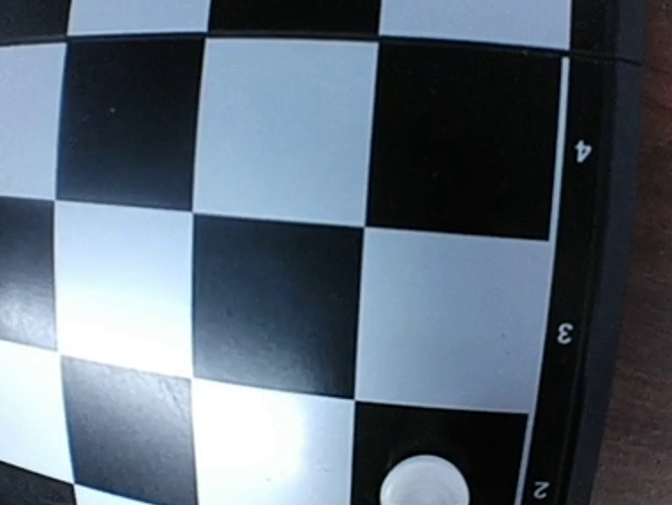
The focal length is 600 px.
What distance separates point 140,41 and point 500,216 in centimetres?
7.3

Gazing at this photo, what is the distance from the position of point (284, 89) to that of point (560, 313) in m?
0.061

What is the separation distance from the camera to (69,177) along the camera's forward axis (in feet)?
0.364

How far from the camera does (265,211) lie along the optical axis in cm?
10.5

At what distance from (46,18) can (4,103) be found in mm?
20

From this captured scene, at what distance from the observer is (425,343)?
4.05 inches

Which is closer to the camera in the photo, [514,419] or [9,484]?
[514,419]

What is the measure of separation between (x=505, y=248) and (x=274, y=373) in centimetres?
4.7

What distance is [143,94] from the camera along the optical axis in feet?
0.347

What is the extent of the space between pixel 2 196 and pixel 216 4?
6.1 cm

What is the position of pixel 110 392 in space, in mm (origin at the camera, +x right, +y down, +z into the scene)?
(-47, 29, 116)

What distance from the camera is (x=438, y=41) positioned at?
3.75 inches

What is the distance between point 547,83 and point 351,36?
34 mm

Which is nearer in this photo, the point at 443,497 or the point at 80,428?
the point at 443,497

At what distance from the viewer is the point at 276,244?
0.105 m

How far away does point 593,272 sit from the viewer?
0.315 feet

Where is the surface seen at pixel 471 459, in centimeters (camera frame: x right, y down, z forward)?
(2.4, 3.9, 10.5)

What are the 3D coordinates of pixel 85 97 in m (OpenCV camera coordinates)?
(-0.050, -0.029, 0.108)

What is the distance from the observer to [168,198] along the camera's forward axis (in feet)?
0.353

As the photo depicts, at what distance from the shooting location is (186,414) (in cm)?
11.3

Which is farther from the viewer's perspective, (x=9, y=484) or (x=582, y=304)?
(x=9, y=484)
